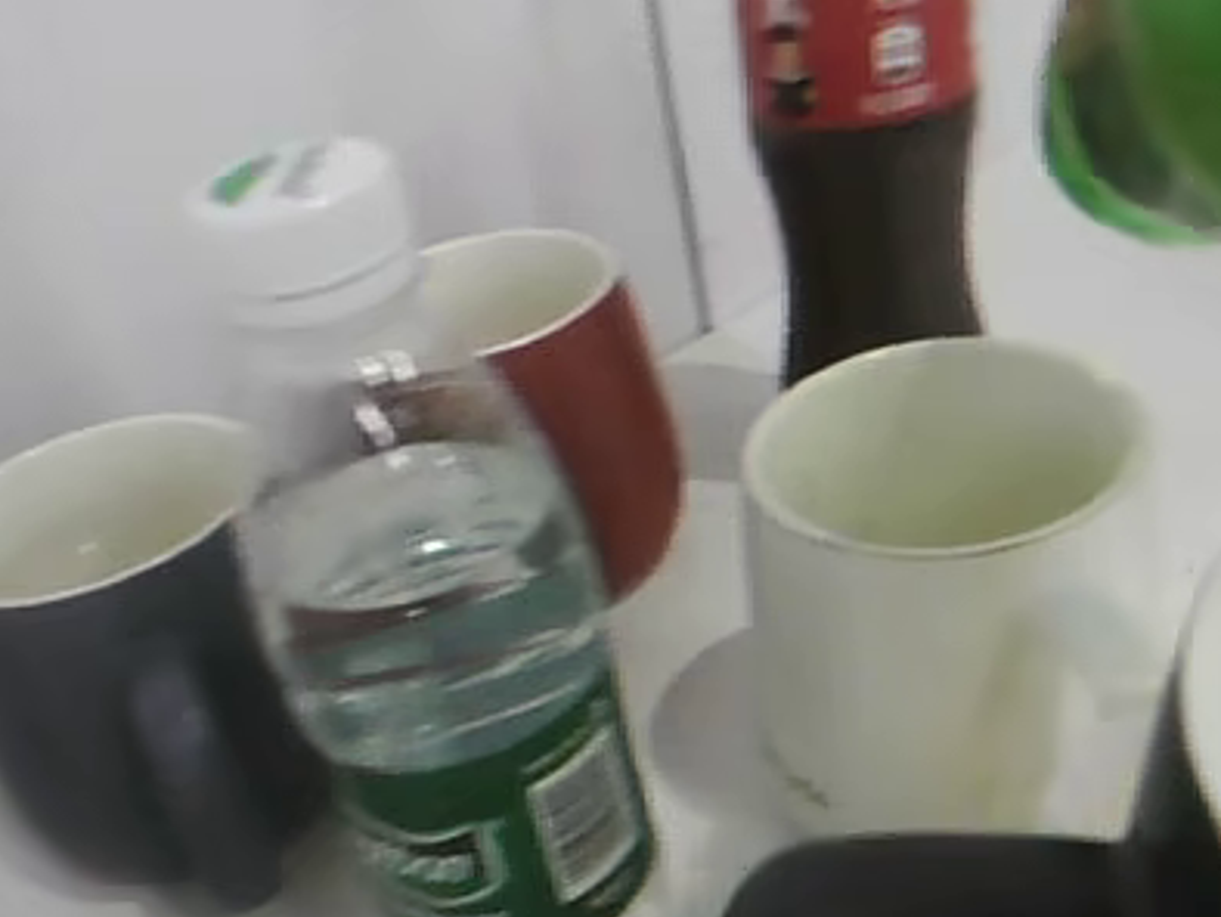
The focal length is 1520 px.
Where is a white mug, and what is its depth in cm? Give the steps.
Position in the image: (946, 568)
Edge pixels: (747, 589), (1149, 582)
Span in pixels = sqrt((1149 - 747)^2 + (589 - 582)^2) = 402 px
Real span: about 7.9 cm
Depth = focal length * real span / span in pixels = 1520 * 7.9 / 402 = 29.9 cm
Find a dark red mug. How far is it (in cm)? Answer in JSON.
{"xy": [574, 367], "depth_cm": 39.7}
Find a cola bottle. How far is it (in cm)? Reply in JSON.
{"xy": [859, 150], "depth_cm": 38.7}
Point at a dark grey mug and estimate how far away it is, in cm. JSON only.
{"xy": [110, 645], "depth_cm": 31.9}
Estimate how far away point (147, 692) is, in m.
0.313
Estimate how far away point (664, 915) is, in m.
0.325
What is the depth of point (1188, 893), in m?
0.093
